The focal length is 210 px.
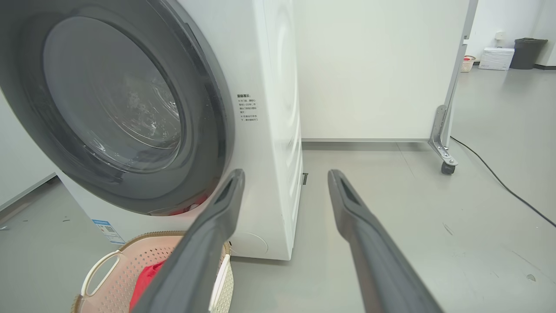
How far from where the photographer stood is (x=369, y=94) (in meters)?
0.834

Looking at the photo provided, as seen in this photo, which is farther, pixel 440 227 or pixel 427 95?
pixel 427 95

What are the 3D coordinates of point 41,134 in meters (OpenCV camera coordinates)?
(-0.484, -0.073, 0.412)

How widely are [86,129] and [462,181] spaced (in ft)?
3.787

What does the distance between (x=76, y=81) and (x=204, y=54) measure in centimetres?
32.6

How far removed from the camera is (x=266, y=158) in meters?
0.383

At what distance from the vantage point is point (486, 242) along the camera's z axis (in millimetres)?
554

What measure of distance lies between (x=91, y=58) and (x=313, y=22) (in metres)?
0.664

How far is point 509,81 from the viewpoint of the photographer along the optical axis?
1797 mm

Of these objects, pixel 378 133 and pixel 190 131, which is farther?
pixel 378 133

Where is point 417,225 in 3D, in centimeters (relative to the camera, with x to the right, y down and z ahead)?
(42.2, 16.3, 62.9)

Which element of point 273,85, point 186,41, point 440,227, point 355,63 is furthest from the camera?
point 355,63

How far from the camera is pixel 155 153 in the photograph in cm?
46.3

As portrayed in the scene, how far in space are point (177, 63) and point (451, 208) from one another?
84.0 centimetres

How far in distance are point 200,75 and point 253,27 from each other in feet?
0.305

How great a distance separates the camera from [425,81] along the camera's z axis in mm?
771

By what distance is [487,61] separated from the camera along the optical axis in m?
2.266

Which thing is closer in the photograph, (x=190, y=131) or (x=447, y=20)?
(x=190, y=131)

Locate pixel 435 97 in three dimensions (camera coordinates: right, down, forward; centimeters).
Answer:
(60.4, -28.2, 79.4)

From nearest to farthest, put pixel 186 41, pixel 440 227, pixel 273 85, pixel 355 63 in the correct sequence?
pixel 186 41 < pixel 273 85 < pixel 440 227 < pixel 355 63

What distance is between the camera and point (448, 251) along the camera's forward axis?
0.547 meters

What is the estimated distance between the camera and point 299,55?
80.2 cm

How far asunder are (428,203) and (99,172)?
92.8cm
